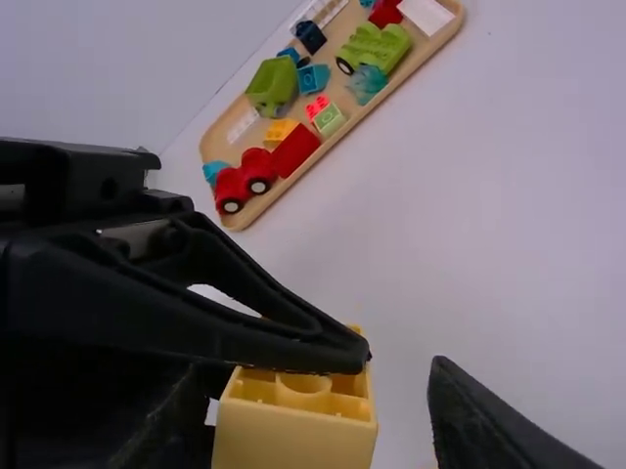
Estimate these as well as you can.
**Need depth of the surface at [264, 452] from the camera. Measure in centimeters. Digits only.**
8.0

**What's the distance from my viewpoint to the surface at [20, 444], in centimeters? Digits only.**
8.9

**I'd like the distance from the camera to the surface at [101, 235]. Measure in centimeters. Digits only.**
9.5

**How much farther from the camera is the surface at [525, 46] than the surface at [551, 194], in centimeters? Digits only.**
7.2

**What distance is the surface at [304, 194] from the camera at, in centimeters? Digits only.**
44.8

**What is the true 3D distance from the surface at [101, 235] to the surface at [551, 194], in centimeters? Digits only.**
29.5

